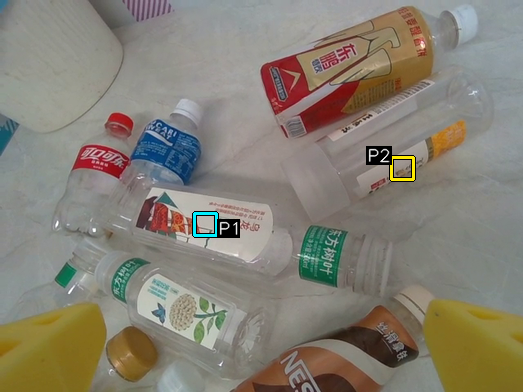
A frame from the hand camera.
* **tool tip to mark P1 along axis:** 0.14 m
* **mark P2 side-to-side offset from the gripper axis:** right: 0.10 m
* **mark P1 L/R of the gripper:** left
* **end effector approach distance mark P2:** 0.15 m
